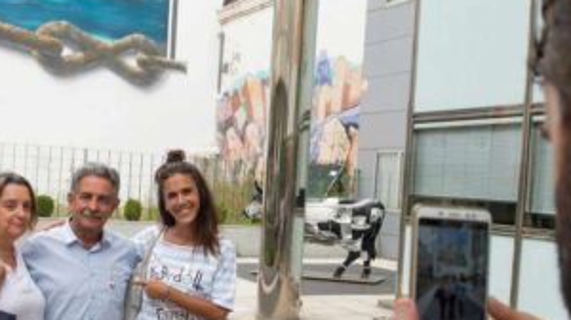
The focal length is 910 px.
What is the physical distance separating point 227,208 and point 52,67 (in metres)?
15.1

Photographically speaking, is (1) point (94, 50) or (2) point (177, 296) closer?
(2) point (177, 296)

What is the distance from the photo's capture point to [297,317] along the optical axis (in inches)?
367

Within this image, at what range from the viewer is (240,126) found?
31.3 metres

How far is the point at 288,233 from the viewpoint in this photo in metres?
9.08

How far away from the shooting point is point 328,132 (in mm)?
24303

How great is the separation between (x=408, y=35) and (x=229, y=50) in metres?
13.9

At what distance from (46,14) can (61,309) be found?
92.9ft

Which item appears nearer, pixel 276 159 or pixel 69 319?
pixel 69 319

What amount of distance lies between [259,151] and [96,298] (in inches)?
1056

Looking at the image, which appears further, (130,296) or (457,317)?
(130,296)

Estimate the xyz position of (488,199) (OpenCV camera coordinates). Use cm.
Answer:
(156, 30, 706)

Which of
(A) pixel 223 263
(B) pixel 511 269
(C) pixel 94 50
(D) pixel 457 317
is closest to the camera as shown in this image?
(D) pixel 457 317

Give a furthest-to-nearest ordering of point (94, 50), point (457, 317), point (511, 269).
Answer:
point (94, 50) > point (511, 269) > point (457, 317)

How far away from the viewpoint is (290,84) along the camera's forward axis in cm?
892

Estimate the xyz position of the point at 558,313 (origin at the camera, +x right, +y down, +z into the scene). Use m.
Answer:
(1.86, 1.05, 6.25)

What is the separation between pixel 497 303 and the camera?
1.27 meters

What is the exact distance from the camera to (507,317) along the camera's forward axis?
1.23 meters

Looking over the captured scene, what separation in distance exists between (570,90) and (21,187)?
3.04 metres

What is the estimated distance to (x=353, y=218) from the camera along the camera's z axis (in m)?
14.4

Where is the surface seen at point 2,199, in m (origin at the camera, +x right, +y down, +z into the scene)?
(-1.07, 0.15, 3.45)

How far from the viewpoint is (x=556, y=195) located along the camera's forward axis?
773 mm

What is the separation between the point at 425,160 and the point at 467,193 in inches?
29.5
